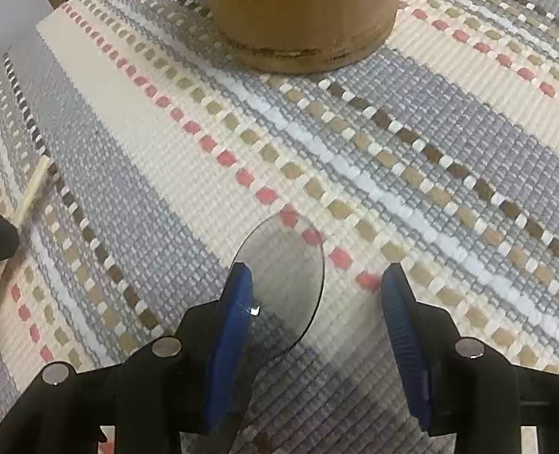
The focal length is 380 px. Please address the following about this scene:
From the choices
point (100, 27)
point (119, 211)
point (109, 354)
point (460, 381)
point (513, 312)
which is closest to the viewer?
point (460, 381)

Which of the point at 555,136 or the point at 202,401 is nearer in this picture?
the point at 202,401

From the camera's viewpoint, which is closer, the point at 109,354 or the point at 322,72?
the point at 109,354

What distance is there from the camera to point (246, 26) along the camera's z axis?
14.8 centimetres

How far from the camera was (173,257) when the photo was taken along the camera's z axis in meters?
0.151

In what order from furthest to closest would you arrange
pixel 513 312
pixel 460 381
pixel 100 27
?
1. pixel 100 27
2. pixel 513 312
3. pixel 460 381

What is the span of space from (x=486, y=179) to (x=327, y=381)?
0.098 meters

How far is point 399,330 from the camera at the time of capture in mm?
96

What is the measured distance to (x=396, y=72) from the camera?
0.524 ft

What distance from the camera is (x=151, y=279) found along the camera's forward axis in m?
0.150

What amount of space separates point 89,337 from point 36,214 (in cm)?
7.6

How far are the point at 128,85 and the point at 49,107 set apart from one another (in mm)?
64

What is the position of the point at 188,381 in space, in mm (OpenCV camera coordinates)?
(-20, 34, 77)

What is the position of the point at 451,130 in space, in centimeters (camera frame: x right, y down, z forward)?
(7.2, -4.0, 14.5)

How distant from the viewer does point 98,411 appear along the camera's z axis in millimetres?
73

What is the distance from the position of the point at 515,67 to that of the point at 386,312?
13.6 centimetres

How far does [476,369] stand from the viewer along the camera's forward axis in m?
0.068

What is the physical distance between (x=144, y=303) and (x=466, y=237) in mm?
128

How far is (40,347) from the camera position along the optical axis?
15.0 cm

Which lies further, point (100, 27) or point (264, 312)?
point (100, 27)

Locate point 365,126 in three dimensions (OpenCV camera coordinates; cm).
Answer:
(3.6, -4.2, 15.4)

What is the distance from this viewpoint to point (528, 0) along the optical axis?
0.159 m

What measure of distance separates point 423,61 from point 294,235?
0.103m
